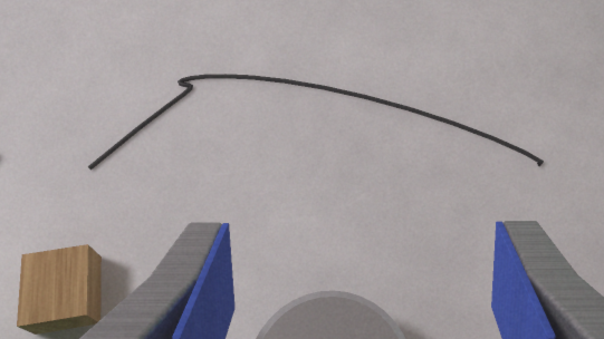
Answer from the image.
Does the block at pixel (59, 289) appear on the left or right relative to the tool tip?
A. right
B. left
B. left
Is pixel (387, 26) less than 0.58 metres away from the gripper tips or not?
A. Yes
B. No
A. Yes
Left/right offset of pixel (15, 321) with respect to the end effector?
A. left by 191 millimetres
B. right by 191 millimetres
A. left by 191 millimetres
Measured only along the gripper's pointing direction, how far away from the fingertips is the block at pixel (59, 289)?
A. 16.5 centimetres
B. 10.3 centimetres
A. 16.5 centimetres
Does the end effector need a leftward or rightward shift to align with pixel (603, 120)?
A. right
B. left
A. right
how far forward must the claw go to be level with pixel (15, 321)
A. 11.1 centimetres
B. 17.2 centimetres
B. 17.2 centimetres
